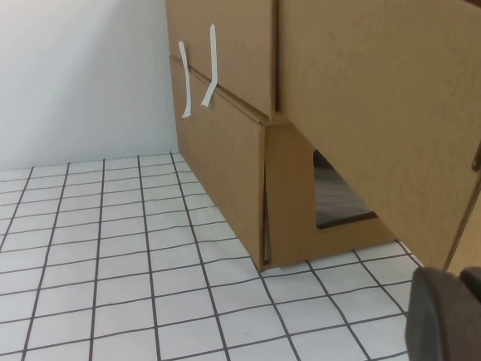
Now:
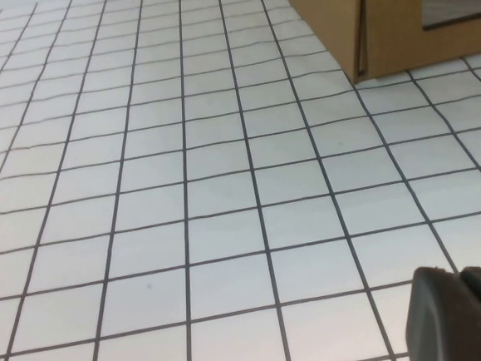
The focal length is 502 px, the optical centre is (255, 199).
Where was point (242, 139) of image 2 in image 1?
[152, 327]
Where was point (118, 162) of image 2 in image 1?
[20, 353]
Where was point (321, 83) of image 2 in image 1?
[231, 270]
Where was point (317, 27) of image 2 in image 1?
[228, 216]
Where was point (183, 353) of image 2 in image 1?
out of view
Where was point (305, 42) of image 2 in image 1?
[217, 229]
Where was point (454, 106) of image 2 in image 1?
[348, 297]
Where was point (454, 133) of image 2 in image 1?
[347, 324]
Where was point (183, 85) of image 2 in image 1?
[97, 268]
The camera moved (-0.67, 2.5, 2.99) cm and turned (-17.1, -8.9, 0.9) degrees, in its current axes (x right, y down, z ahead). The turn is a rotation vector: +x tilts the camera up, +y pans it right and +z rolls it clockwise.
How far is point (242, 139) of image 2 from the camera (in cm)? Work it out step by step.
In image 1: (152, 327)
Lens distortion: small
Corrected for the turn = (152, 327) rotated by (17.1, 8.9, -0.9) degrees = (235, 174)
Disparity in y = 174 − 139 = 35 px
Pixels from centre = 174 − 199 = -25 px
Depth = (focal length × move down − pixels from centre × move ahead) / disparity = (502 × 2.5 − (-25) × 2.99) / 35 = (1255 − (-74.75)) / 35 = 1329.75 / 35 = 38.0 cm
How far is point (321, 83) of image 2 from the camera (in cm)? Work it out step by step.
In image 1: (231, 270)
Lens distortion: small
Corrected for the turn = (231, 270) rotated by (17.1, 8.9, -0.9) degrees = (310, 118)
Disparity in y = 118 − 83 = 35 px
Pixels from centre = 118 − 199 = -81 px
Depth = (focal length × move down − pixels from centre × move ahead) / disparity = (502 × 2.5 − (-81) × 2.99) / 35 = (1255 − (-242.19)) / 35 = 1497.19 / 35 = 42.8 cm
